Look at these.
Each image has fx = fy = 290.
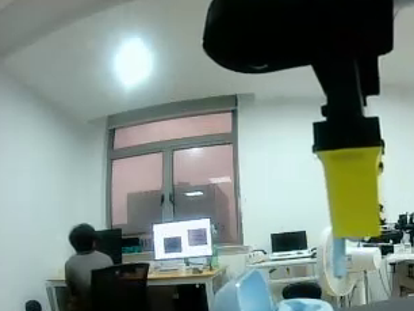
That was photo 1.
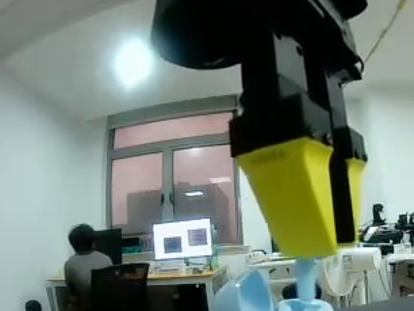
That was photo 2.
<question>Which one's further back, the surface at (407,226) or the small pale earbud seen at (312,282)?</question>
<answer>the surface at (407,226)</answer>
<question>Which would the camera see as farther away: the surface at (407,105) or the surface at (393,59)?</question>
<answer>the surface at (407,105)</answer>
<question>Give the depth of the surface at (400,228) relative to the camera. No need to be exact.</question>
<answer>1.5 m</answer>
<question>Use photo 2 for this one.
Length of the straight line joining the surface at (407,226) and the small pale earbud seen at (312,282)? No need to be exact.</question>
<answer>1.9 m</answer>
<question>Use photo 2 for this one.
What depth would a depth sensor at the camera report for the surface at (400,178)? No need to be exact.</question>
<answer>2.4 m</answer>
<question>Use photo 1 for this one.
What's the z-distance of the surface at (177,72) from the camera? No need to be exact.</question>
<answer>2.7 m</answer>
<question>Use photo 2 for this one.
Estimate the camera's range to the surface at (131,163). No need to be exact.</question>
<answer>3.4 m</answer>
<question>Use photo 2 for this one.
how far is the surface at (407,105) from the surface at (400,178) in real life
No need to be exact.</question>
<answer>0.9 m</answer>
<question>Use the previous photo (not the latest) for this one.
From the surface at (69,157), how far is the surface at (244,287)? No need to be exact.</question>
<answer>3.4 m</answer>
